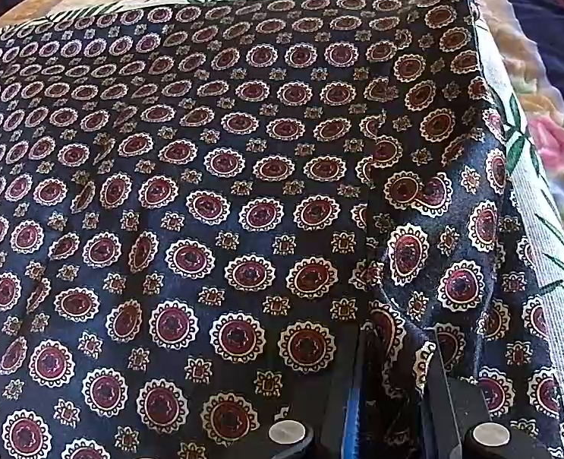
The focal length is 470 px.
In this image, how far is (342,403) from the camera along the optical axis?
83 mm

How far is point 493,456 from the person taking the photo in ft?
0.209

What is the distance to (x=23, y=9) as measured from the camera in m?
1.088

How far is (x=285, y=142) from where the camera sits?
20.5cm

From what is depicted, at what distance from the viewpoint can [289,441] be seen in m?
0.074

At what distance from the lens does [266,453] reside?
7.2cm
